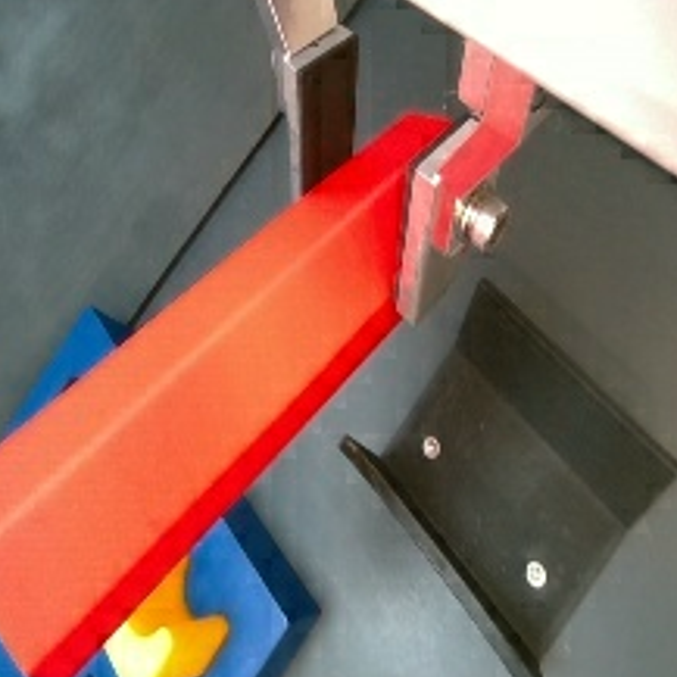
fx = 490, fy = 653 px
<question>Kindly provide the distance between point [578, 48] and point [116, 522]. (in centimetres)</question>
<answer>10.8 cm</answer>
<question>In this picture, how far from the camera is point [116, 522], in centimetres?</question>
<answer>The camera is 10.6 cm from point [116, 522].</answer>
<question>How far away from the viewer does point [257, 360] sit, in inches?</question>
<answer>The depth is 4.8 in.</answer>
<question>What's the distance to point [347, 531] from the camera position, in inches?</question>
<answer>Approximately 12.2 in.</answer>
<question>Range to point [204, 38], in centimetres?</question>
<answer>Maybe 36.5 cm.</answer>
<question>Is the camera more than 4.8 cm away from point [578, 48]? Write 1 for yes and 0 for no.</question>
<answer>1</answer>
